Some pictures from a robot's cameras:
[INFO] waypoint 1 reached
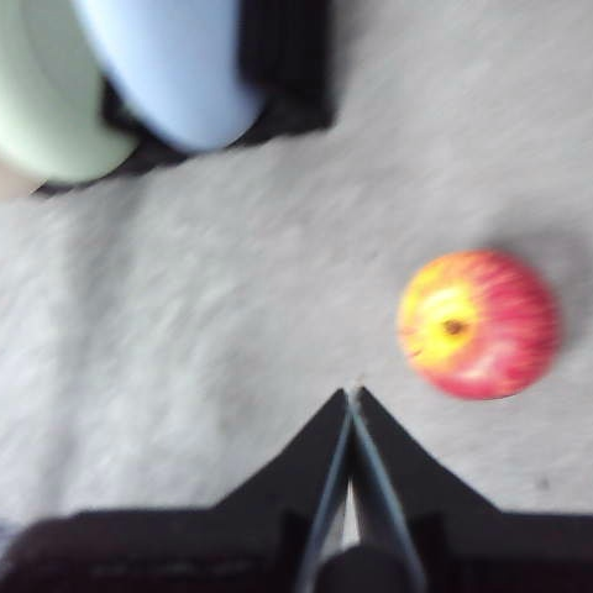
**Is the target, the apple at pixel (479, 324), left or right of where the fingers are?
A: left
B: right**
B: right

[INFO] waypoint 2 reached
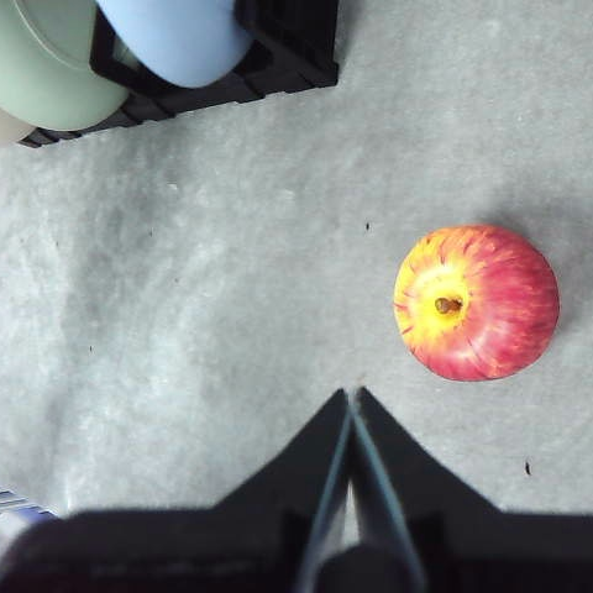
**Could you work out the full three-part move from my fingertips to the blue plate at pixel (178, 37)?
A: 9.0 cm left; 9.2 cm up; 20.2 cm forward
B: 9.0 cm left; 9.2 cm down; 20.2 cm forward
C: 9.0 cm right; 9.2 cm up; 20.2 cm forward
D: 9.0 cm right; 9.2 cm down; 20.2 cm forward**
A: 9.0 cm left; 9.2 cm up; 20.2 cm forward

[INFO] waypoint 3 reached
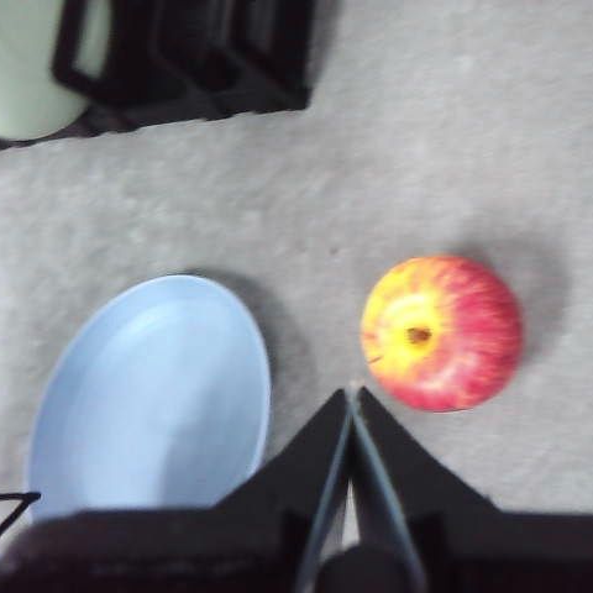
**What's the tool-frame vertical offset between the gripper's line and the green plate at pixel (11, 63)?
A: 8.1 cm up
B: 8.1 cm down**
A: 8.1 cm up

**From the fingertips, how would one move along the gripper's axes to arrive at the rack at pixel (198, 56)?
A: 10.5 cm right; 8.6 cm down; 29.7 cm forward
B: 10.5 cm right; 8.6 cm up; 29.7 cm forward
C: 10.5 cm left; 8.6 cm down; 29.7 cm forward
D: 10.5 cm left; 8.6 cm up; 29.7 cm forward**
D: 10.5 cm left; 8.6 cm up; 29.7 cm forward

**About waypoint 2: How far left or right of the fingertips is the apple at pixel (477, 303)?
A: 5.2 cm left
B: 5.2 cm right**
B: 5.2 cm right

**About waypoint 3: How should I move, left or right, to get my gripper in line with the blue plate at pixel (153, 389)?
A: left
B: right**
A: left

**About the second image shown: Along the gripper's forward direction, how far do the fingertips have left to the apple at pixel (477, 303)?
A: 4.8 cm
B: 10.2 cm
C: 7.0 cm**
B: 10.2 cm

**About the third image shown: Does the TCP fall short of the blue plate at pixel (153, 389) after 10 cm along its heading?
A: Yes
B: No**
A: Yes

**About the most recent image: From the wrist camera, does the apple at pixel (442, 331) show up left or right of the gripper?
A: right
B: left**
A: right

